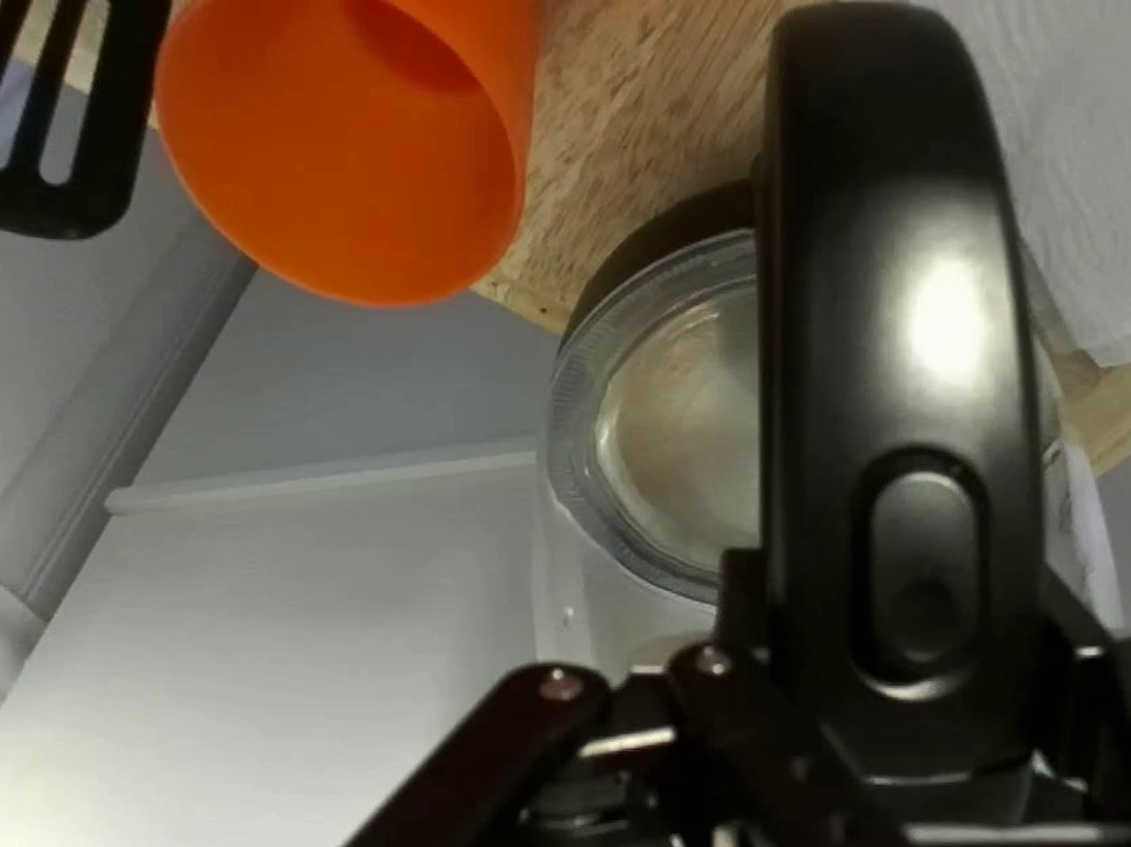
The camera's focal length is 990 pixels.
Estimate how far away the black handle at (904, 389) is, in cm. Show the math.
Physical span ≈ 3.8 cm
Opposite edges: (762, 392), (1033, 388)
Span in pixels = √((1033 − 762)² + (392 − 388)²) = 271 px
Distance from the camera = focal length × physical span / span in pixels = 990 × 3.8 / 271 = 13.9 cm
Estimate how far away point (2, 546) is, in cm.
49.6
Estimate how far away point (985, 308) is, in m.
0.139
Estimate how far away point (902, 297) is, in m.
0.138
